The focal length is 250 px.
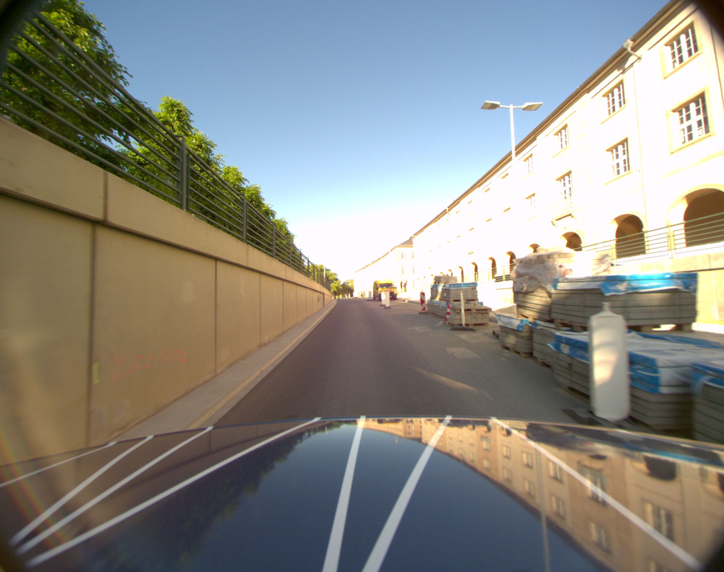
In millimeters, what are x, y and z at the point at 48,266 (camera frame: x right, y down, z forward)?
(-2562, -179, 2069)

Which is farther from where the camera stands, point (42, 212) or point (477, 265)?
point (477, 265)

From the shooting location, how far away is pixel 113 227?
252 cm

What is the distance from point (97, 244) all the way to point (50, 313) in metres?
0.72

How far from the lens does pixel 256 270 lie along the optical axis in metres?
5.97

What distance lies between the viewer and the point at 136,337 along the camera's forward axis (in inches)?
112

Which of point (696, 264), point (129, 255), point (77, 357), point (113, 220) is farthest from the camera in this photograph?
point (696, 264)

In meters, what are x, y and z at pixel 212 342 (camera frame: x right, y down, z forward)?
(-2.54, 0.91, 4.28)

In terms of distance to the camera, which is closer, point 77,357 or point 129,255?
point 77,357

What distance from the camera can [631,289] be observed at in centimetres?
320

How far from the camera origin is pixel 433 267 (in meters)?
46.0

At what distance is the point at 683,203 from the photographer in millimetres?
12727

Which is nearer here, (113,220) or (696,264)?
(113,220)

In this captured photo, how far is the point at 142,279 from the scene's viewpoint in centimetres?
296

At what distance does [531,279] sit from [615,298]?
1488mm

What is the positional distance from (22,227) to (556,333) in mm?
6075

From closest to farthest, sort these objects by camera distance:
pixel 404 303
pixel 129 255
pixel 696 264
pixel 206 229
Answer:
pixel 129 255
pixel 206 229
pixel 696 264
pixel 404 303

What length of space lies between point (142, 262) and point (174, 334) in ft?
3.38

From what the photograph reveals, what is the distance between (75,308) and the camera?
88.5 inches

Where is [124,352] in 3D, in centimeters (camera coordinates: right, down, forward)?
(-254, 68, 270)

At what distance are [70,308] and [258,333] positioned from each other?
416 cm

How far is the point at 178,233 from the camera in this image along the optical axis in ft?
11.2

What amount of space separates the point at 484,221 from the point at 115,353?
3388 cm
